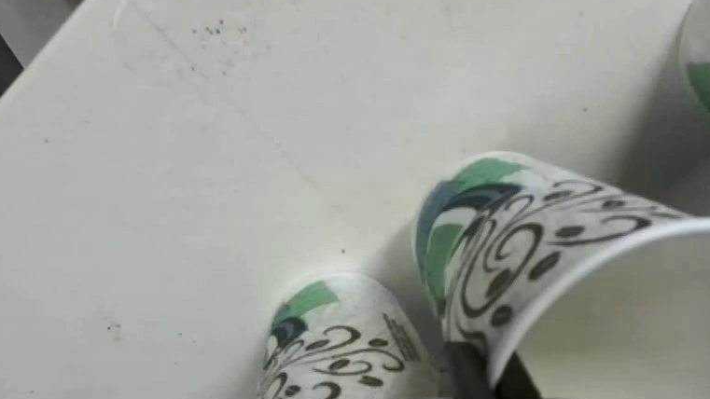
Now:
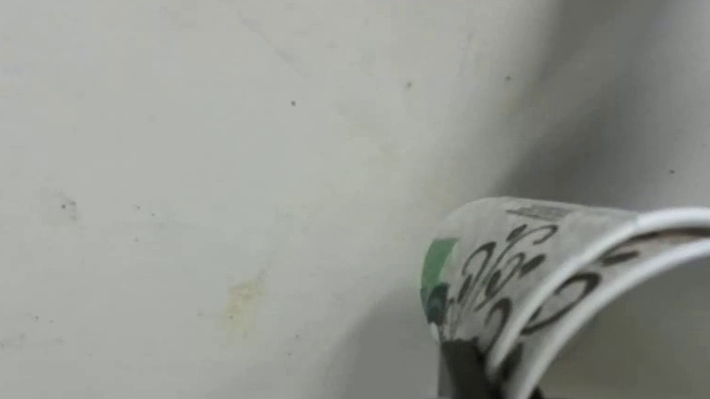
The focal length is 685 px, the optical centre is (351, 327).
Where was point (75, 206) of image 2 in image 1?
[119, 331]
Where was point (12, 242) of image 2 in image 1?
[55, 358]
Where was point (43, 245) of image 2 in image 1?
[84, 363]
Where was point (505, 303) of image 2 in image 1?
moved
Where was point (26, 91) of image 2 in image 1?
[86, 227]
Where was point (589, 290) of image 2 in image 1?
moved
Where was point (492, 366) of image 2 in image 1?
on the gripper
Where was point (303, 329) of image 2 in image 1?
out of view
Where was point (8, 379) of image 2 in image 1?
out of view
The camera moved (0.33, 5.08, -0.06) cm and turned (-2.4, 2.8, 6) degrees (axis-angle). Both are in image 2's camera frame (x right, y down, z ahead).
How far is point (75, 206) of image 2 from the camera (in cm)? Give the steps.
In image 1: (119, 331)
Lens distortion: small
With the camera's turn undone = (119, 331) rotated by (2.4, -2.8, -6) degrees = (81, 329)
Parallax in y = 329 - 206 = 123 px
Pixels from centre = 329 - 327 = 2 px
Depth = (focal length * move down - pixels from centre * move ahead) / parallax = (685 * 5.08 - 2 * (-0.06)) / 123 = (3479.8 - (-0.12)) / 123 = 3479.92 / 123 = 28.3 cm
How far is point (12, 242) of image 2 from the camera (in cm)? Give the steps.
In image 1: (55, 358)
Lens distortion: small
With the camera's turn undone = (55, 358) rotated by (2.4, -2.8, -6) degrees = (19, 363)
Parallax in y = 363 - 242 = 121 px
Pixels from centre = 363 - 327 = 36 px
Depth = (focal length * move down - pixels from centre * move ahead) / parallax = (685 * 5.08 - 36 * (-0.06)) / 121 = (3479.8 - (-2.16)) / 121 = 3481.96 / 121 = 28.8 cm
